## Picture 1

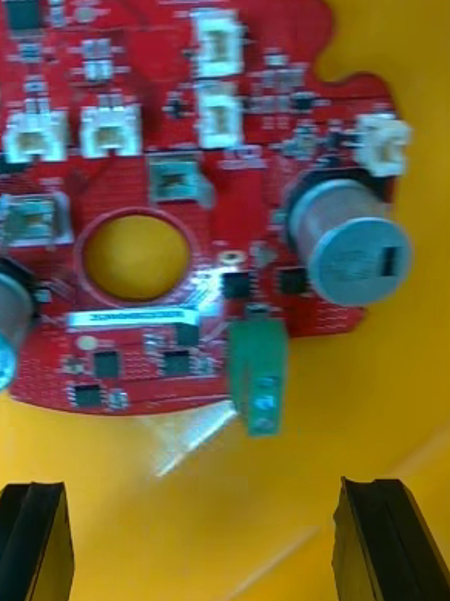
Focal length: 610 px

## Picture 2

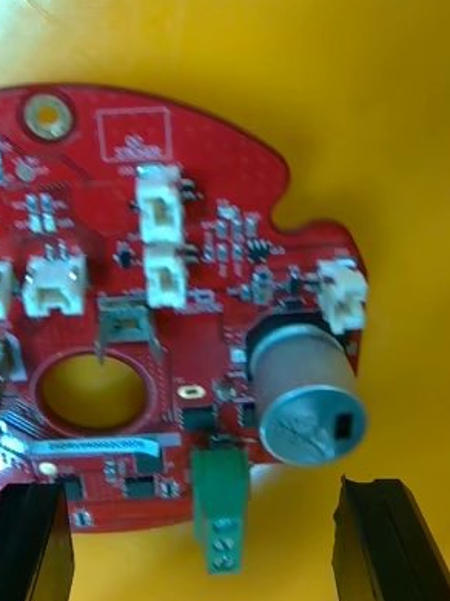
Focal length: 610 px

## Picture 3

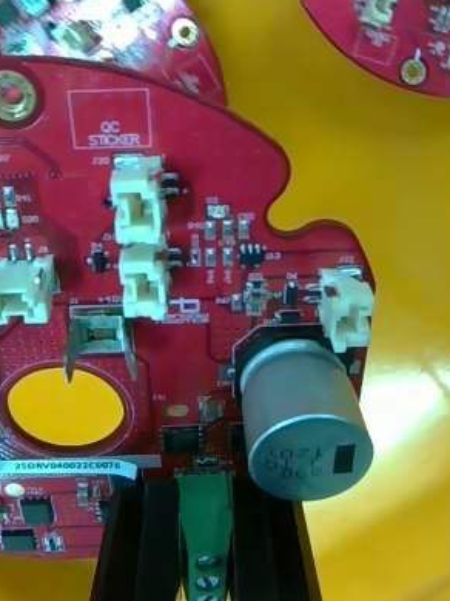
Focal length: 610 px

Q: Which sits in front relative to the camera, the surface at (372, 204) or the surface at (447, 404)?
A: surface at (372, 204)
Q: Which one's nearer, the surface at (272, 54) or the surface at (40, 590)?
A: surface at (272, 54)
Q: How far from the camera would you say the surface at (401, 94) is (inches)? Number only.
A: 6.4
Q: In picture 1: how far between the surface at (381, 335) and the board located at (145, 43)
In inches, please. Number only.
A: 3.0
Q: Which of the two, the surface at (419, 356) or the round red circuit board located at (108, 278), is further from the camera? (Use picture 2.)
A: surface at (419, 356)
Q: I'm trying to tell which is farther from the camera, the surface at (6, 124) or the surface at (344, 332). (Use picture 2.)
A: surface at (344, 332)
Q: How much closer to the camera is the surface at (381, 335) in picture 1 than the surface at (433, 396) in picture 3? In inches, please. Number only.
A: 3.1
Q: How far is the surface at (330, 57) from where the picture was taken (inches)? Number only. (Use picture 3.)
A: 6.2
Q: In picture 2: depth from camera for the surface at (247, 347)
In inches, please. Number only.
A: 4.0
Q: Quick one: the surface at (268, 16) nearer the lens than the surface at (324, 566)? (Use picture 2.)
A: yes
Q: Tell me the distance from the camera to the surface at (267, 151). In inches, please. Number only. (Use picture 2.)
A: 3.3
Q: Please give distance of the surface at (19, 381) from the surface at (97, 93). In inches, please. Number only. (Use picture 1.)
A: 2.3
